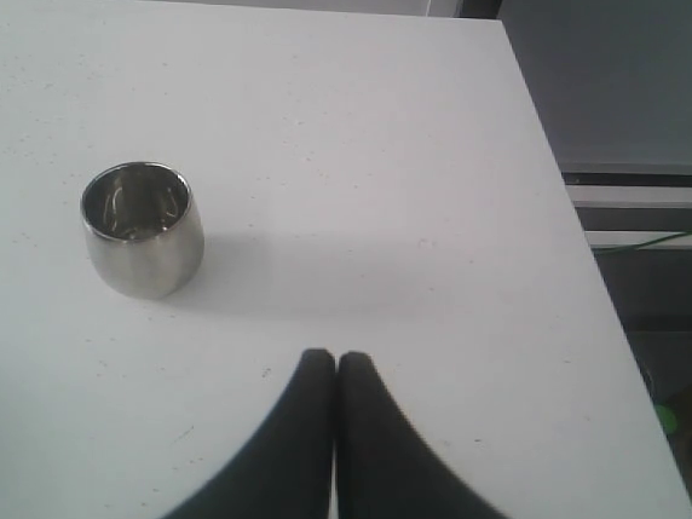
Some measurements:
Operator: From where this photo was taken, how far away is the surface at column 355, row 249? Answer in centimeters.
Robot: 46 centimeters
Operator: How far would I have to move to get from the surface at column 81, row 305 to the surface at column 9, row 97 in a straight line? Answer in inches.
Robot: 9 inches
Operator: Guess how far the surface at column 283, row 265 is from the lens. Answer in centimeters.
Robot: 45 centimeters
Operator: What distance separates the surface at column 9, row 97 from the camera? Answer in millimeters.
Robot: 527 millimeters
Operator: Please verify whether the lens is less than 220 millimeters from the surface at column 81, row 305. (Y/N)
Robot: N
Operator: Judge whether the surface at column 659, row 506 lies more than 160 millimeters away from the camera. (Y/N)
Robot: Y
